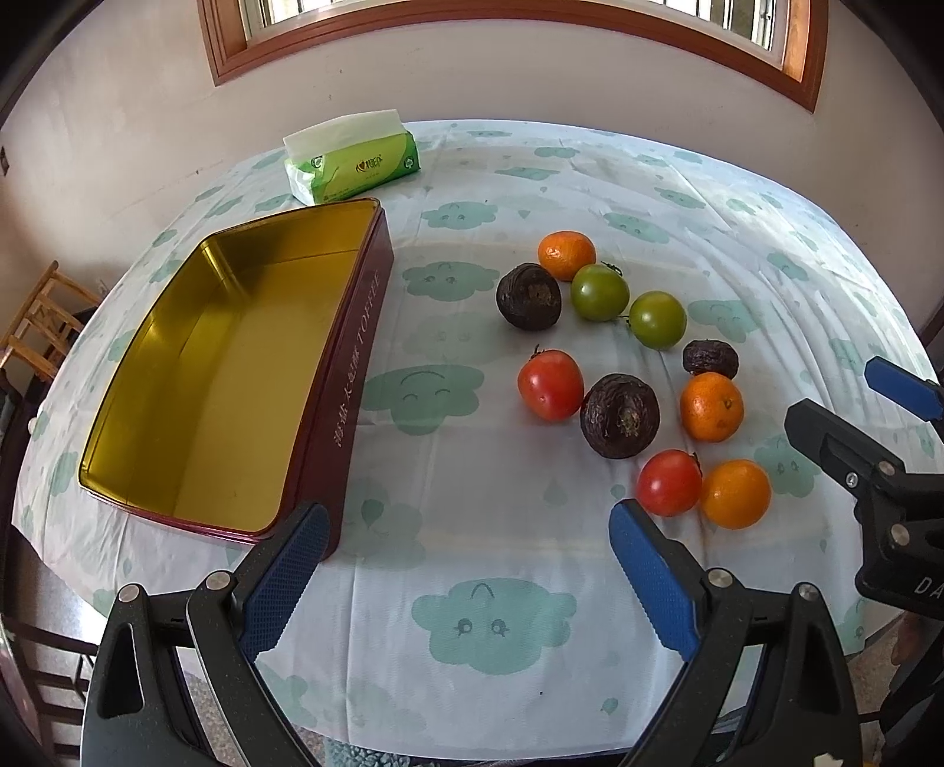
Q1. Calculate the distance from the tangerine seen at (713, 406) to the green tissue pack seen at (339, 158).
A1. 38.6 cm

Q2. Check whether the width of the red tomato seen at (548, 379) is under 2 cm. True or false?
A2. false

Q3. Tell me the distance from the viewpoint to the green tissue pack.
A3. 29.4 cm

